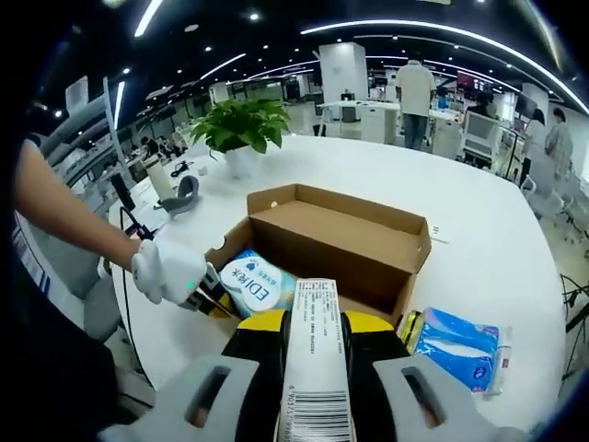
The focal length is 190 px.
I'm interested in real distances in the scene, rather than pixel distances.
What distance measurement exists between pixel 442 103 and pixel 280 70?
4.87m

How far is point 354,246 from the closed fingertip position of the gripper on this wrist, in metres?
0.15

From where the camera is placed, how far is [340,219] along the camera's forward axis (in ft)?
1.22

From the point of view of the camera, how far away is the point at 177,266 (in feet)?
0.50

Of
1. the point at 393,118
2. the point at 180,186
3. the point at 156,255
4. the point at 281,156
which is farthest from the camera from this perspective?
the point at 393,118

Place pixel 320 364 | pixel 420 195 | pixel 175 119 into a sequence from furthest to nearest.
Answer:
pixel 175 119
pixel 420 195
pixel 320 364

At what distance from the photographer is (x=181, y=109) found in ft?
14.41

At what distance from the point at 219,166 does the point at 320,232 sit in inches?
32.19

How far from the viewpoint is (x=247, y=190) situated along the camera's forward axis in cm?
62.5

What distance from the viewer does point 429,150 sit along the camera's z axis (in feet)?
7.80

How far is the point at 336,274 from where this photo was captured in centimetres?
29.0

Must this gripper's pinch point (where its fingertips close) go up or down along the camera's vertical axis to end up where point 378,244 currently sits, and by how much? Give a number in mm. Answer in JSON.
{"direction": "up", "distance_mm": 26}

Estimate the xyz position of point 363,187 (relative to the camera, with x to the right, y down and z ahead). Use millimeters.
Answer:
(159, -112, 556)

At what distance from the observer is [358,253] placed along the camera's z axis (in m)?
0.25

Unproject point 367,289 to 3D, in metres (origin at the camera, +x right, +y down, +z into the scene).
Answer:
(0.086, 0.096, 0.269)

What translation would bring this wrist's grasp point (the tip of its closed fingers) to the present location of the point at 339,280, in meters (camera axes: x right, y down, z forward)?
(0.035, 0.031, 0.167)

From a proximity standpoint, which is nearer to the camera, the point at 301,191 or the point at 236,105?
the point at 301,191

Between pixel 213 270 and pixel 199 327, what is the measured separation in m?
0.13

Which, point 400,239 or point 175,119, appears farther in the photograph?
point 175,119

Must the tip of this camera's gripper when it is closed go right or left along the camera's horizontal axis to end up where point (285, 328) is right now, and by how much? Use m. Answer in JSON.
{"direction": "left", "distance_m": 0.023}

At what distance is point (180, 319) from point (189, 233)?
0.895 ft

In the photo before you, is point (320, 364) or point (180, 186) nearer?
point (320, 364)

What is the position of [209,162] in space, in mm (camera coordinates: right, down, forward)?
(-583, -365, 981)

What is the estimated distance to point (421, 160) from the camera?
0.69m

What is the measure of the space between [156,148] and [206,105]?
7.764 feet

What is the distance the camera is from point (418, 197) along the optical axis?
490 mm

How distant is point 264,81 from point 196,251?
678.7 cm
